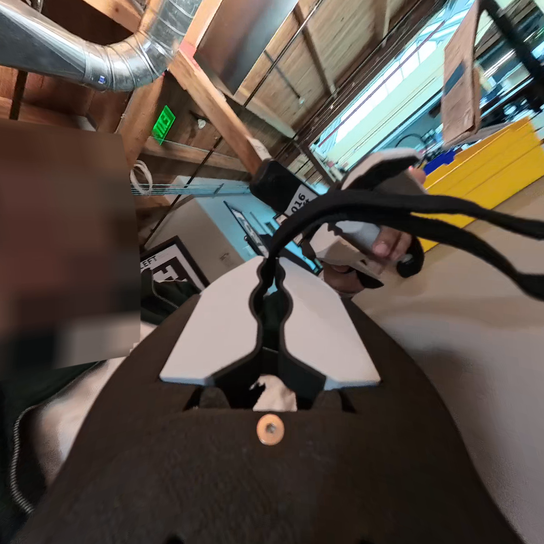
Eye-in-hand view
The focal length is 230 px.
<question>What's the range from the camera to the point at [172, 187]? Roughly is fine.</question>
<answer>378 centimeters</answer>
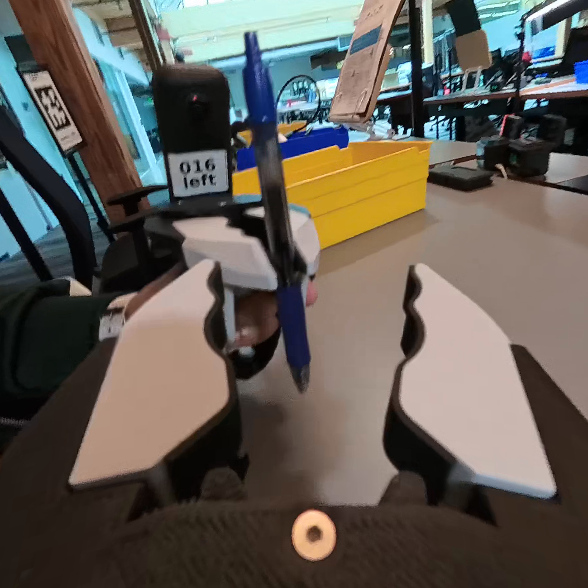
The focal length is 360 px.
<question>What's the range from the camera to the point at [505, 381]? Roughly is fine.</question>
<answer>8 centimeters</answer>
